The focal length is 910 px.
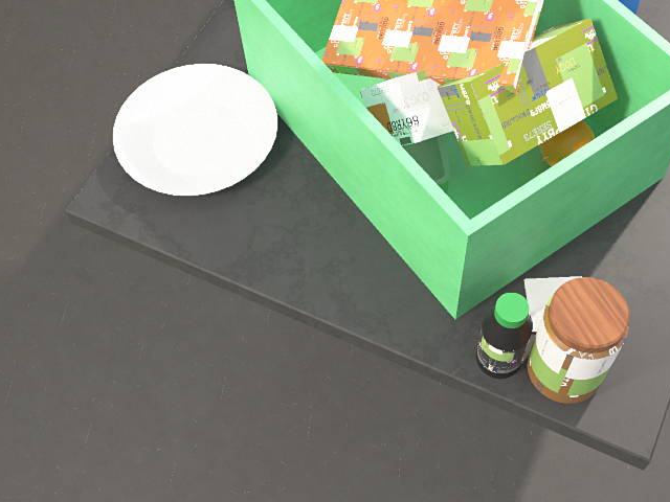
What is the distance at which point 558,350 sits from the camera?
0.801 metres

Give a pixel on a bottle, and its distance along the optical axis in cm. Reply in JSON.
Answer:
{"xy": [505, 336], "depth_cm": 83.2}

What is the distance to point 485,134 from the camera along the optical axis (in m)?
0.894

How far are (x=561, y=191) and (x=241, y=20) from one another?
0.409 meters

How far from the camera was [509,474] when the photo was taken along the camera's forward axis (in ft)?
5.524

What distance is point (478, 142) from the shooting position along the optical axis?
91.0 cm

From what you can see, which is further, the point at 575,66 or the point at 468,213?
the point at 468,213

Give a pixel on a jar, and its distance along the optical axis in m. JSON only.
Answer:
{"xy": [578, 339], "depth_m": 0.779}

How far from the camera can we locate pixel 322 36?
111.5 centimetres

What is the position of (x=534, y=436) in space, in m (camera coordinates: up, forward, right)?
(-0.352, 1.717, 0.378)

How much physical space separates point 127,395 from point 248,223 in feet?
2.966

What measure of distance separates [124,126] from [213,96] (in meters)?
0.112

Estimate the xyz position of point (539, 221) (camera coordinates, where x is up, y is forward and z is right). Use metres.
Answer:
(0.029, 0.877, 0.198)

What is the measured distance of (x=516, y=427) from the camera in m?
1.728

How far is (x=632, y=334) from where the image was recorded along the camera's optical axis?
92.4 cm

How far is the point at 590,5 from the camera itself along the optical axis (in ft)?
3.108

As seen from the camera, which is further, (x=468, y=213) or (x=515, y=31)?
(x=468, y=213)

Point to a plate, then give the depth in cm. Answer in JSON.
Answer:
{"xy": [195, 130], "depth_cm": 107.7}

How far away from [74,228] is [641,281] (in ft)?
4.525

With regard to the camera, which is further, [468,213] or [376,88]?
[468,213]

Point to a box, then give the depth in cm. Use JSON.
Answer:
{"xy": [540, 100], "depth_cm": 90.9}
